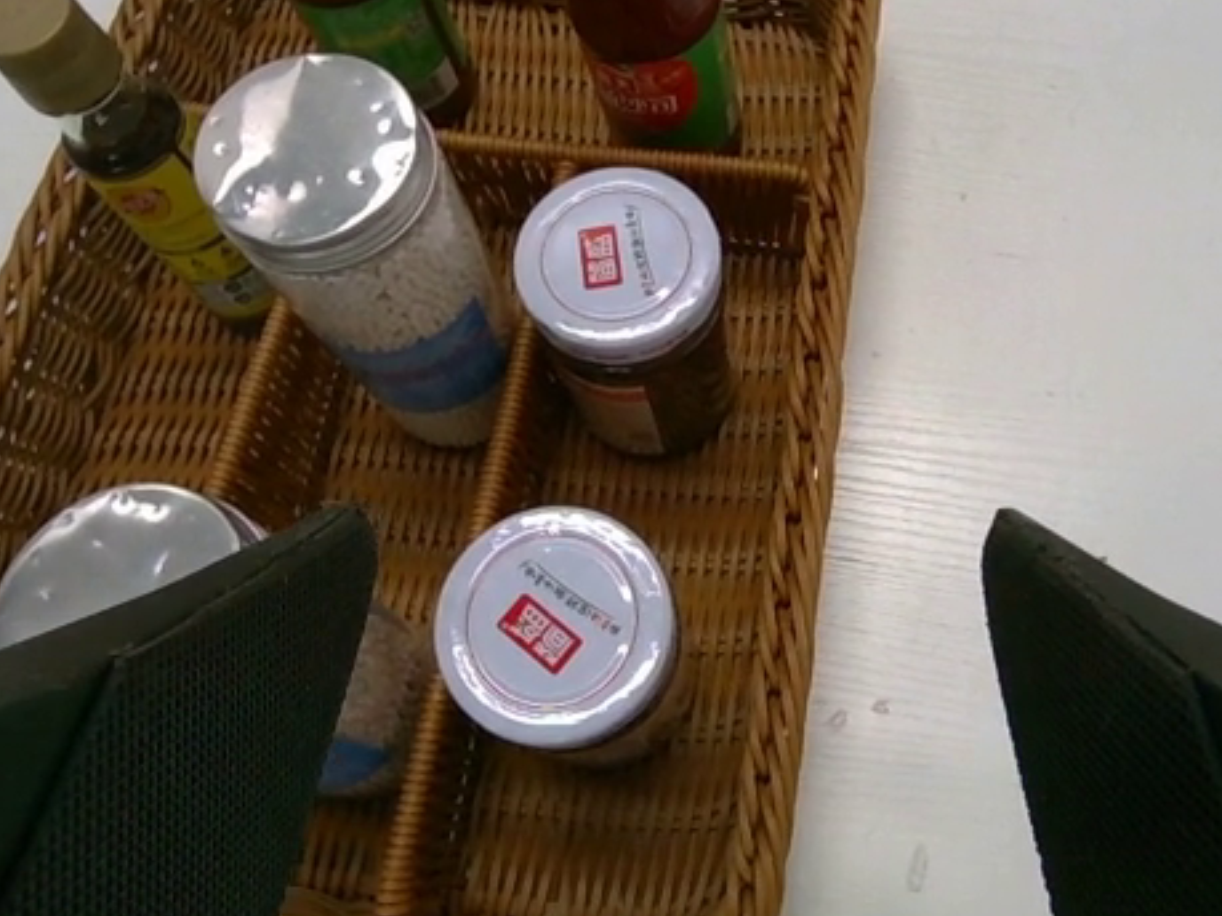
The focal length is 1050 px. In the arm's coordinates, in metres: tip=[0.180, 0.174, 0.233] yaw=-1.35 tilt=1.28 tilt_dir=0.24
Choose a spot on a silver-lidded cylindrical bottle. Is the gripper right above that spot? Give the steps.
Silver-lidded cylindrical bottle: at (326, 177)
Where the gripper would land: (745, 711)
Gap right in the picture ~ -0.095 m
Gap up in the picture ~ 0.110 m
Picture right, in the arm's axes = (cos(yaw), sin(yaw)) = (cos(-1.35), sin(-1.35)) = (0.219, -0.976)
Picture up, in the arm's axes = (-sin(yaw), cos(yaw)) = (0.976, 0.219)
Move = gap right * picture right + gap up * picture up = -0.095 * (0.219, -0.976) + 0.110 * (0.976, 0.219) = (0.087, 0.117) m
New position = tip + move = (0.180, 0.174) + (0.087, 0.117) = (0.267, 0.291) m
Length of the move = sqrt(0.087**2 + 0.117**2) = 0.146 m
Lined up (within 0.02 m)? 0.146 >= 0.02, so no
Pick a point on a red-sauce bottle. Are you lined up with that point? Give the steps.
Red-sauce bottle: at (645, 9)
Where the gripper would land: (745, 711)
Gap right in the picture ~ -0.026 m
Gap up in the picture ~ 0.200 m
Picture right, in the arm's axes = (cos(yaw), sin(yaw)) = (cos(-1.35), sin(-1.35)) = (0.219, -0.976)
Picture up, in the arm's axes = (-sin(yaw), cos(yaw)) = (0.976, 0.219)
Move = gap right * picture right + gap up * picture up = -0.026 * (0.219, -0.976) + 0.200 * (0.976, 0.219) = (0.190, 0.069) m
New position = tip + move = (0.180, 0.174) + (0.190, 0.069) = (0.370, 0.243) m
Length of the move = sqrt(0.190**2 + 0.069**2) = 0.202 m
Lined up (within 0.02 m)? 0.202 >= 0.02, so no
